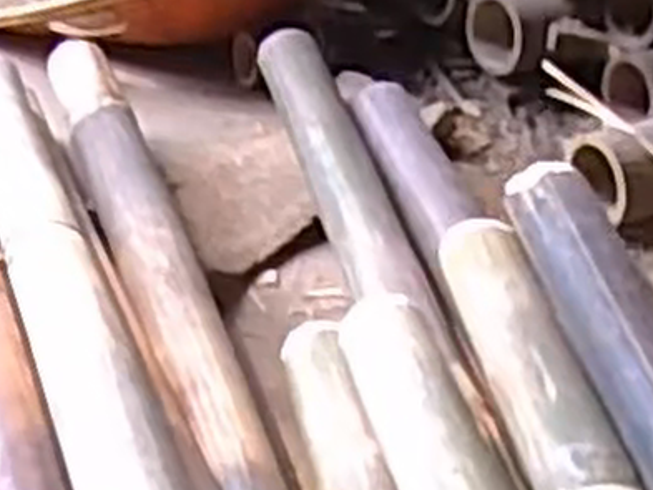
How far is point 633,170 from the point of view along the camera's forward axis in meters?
1.077

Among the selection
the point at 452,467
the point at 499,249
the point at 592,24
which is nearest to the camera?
the point at 452,467

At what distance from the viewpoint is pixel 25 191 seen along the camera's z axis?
0.902 meters

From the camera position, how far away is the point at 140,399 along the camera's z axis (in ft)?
2.369

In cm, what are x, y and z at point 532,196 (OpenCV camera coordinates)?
(13.5, -3.3, 89.6)

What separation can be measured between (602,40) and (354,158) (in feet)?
1.015

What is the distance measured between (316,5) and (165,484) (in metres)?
0.788

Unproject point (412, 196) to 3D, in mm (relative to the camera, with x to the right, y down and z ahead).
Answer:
(65, -37, 1020)

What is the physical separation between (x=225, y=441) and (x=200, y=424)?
0.067 feet

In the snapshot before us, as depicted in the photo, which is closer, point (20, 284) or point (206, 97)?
point (20, 284)

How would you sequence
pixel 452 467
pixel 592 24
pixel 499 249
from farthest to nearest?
pixel 592 24 > pixel 499 249 > pixel 452 467

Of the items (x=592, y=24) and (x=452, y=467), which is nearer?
(x=452, y=467)

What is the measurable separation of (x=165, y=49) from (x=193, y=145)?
0.589 ft

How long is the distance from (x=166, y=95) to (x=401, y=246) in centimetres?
36.3

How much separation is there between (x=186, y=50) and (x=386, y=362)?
1.899 ft

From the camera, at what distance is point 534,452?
78.3 centimetres

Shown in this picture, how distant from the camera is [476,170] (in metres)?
1.195

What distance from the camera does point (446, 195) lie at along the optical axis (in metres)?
1.032

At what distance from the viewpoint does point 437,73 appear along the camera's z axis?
4.245 ft

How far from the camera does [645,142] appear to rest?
1078 mm

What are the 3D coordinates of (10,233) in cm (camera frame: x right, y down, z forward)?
(-20.8, -0.7, 86.8)

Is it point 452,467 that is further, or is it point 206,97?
point 206,97

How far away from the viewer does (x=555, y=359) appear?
2.668ft
